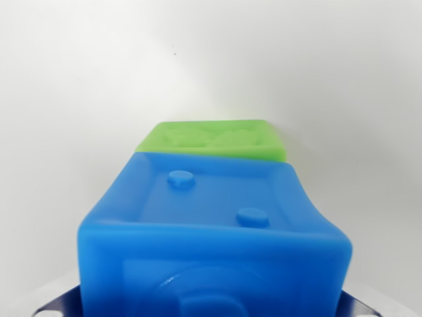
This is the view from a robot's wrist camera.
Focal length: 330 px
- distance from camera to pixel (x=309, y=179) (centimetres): 17.5
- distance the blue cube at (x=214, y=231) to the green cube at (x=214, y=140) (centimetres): 6.8
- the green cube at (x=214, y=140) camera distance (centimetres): 13.3
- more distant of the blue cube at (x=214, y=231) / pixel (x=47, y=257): pixel (x=47, y=257)
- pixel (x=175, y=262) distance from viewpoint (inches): 2.8
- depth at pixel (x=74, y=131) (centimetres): 16.9
